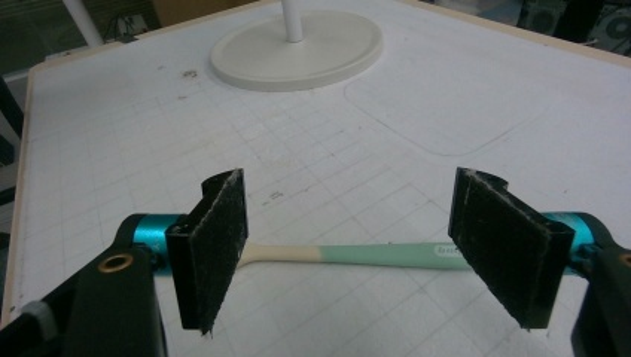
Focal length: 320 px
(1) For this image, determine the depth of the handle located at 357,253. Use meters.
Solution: 0.178 m
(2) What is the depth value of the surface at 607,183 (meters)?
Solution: 0.203 m
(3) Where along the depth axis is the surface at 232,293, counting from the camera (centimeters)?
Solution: 17.4 cm
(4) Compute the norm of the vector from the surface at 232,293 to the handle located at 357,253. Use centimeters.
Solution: 7.1 cm
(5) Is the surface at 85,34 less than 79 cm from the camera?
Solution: No
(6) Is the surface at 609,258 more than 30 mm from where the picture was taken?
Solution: Yes
